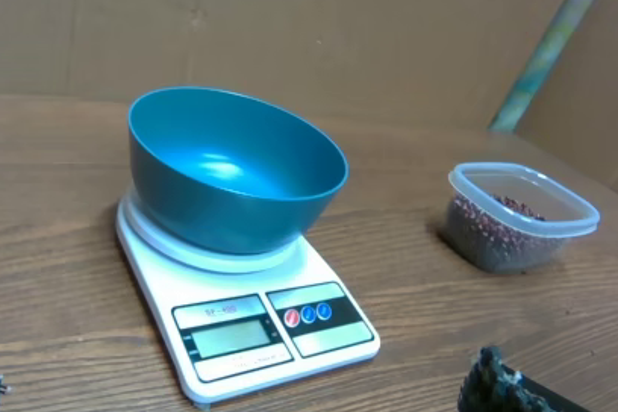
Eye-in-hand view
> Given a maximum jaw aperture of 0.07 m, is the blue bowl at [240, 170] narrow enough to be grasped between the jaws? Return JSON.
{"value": false}
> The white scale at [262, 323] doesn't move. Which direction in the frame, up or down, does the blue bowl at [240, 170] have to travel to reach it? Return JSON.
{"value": "down"}
